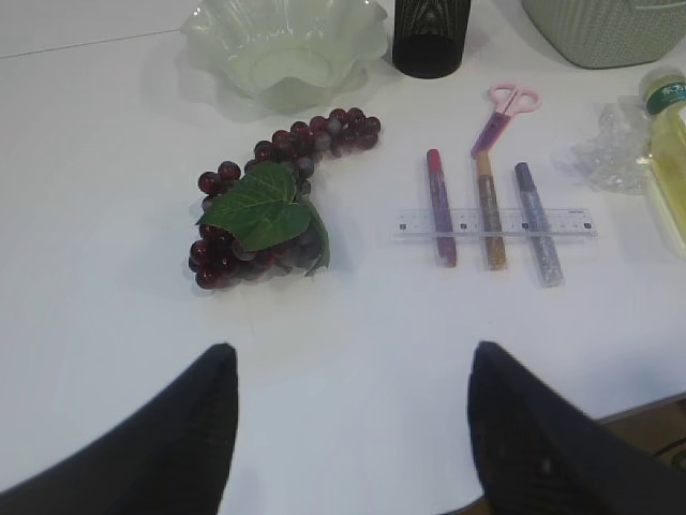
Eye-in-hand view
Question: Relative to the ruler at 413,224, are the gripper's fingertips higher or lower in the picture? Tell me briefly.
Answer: The gripper's fingertips are lower in the picture.

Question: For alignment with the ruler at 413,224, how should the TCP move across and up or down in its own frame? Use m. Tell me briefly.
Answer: It's 0.055m right and 0.075m down.

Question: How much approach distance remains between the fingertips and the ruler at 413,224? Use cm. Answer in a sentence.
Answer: Along the tool axis, the ruler at 413,224 sits beyond the tool tip by 31.9cm.

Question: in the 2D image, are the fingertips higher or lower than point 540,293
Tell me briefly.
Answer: The fingertips are lower in the 2D image.

